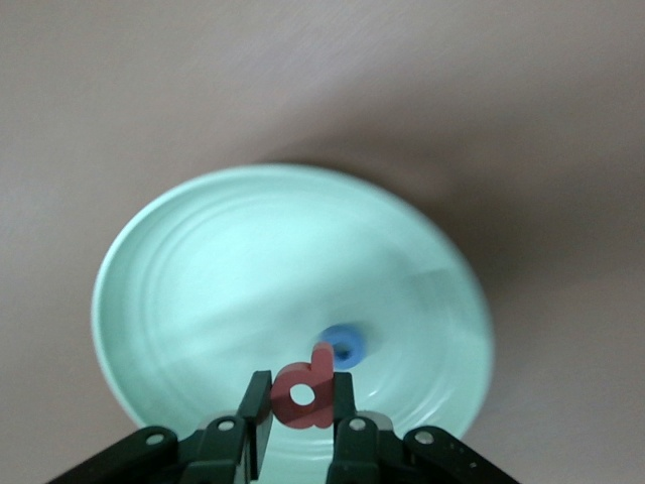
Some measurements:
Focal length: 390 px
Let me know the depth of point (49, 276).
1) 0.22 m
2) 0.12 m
1
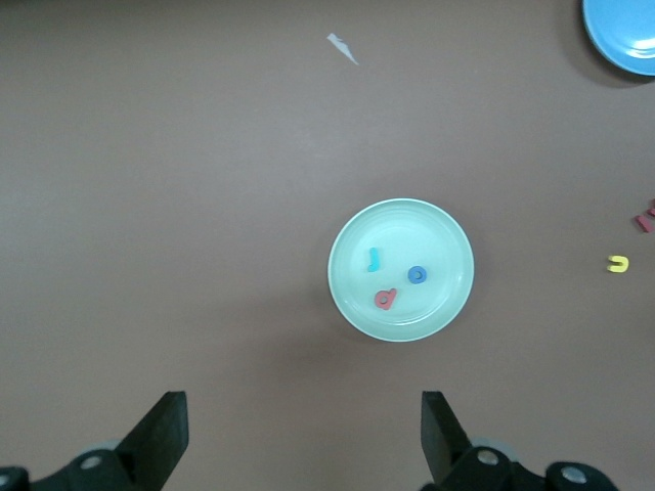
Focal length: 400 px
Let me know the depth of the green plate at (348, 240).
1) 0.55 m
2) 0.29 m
1
